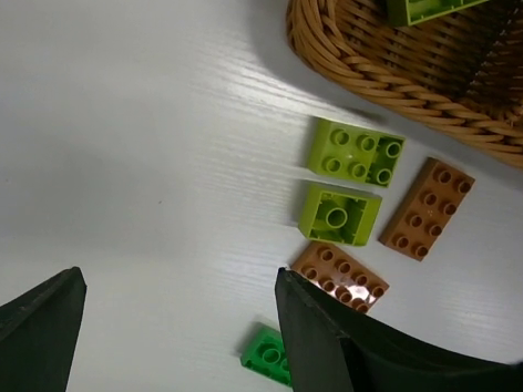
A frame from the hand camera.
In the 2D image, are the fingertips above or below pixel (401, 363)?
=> above
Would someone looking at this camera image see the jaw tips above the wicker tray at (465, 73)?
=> no
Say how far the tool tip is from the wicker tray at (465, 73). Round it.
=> approx. 0.22 m
